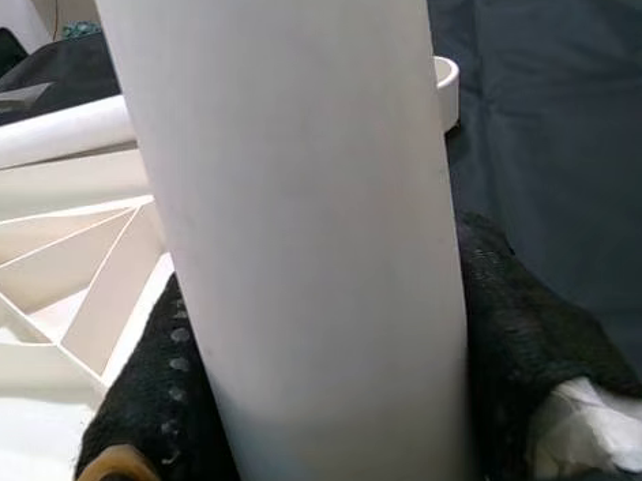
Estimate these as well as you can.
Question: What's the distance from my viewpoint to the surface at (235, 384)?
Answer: Around 6.0 centimetres.

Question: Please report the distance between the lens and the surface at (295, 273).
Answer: 5.6 centimetres.

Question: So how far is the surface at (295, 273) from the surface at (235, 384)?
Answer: Somewhere around 1.5 centimetres.

